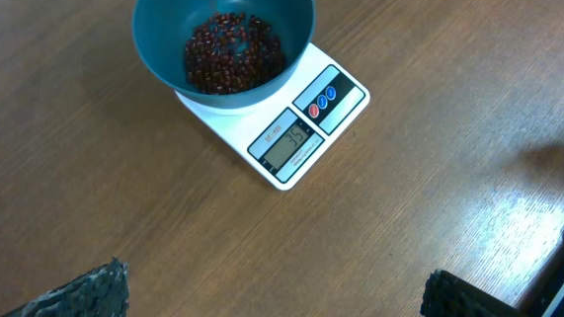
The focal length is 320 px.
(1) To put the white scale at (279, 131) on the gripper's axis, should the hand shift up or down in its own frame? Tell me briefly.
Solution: You'd move down.
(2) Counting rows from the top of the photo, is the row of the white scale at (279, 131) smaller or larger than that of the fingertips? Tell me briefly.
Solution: The row number is smaller for the white scale at (279, 131).
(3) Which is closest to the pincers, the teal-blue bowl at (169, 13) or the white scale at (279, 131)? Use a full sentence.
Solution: Of the teal-blue bowl and the white scale, the one closer to the gripper's fingertips is the white scale.
